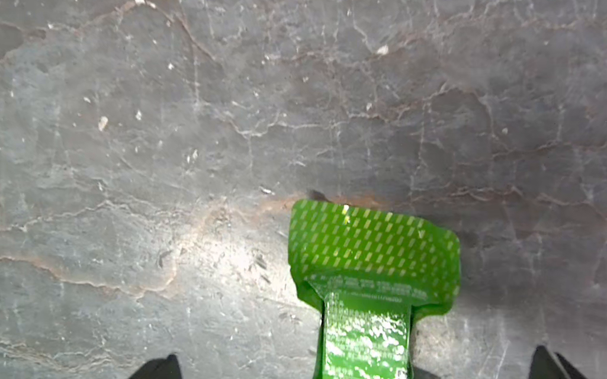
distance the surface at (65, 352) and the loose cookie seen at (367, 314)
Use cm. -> 15.7
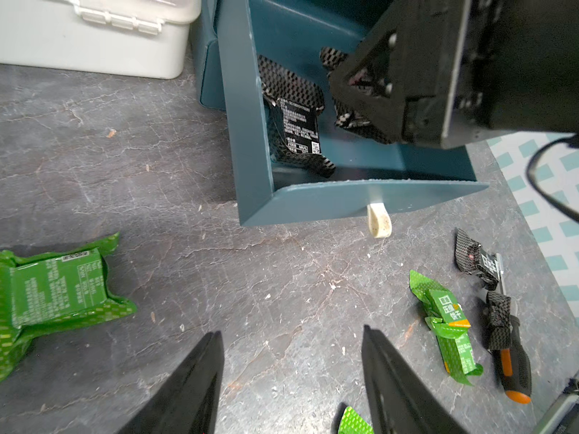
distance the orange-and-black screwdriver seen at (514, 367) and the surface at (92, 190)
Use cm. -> 47.7
